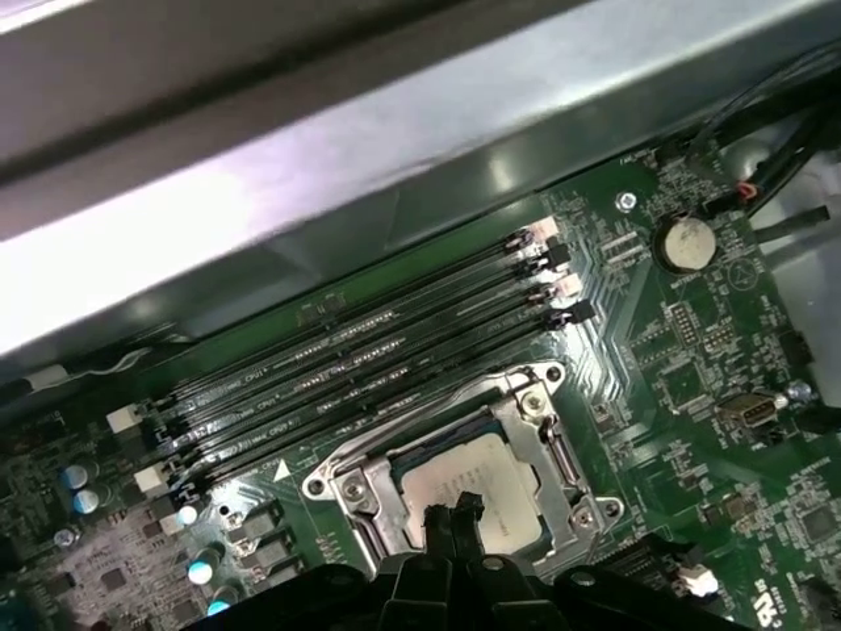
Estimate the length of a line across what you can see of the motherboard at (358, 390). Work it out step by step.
True size: about 26.9 cm
Edges: (86, 391), (814, 389)
Size in pixels = sqrt((814 - 86)^2 + (391 - 389)^2) = 728 px
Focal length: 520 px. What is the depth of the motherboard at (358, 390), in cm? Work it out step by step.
Depth = focal length * true size / size in pixels = 520 * 26.9 / 728 = 19.2 cm
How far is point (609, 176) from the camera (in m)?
0.20
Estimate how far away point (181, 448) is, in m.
0.17
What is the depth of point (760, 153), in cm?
21.7
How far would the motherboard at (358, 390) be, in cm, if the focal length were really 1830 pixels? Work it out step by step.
Depth = focal length * true size / size in pixels = 1830 * 26.9 / 728 = 67.6 cm
